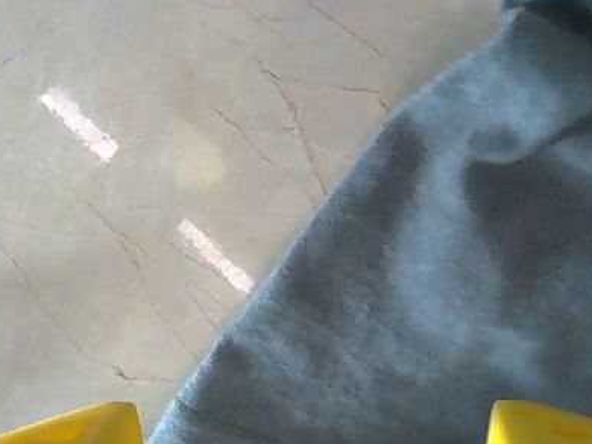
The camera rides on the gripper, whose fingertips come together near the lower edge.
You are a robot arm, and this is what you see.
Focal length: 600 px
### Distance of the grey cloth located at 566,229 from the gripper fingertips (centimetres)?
8.9

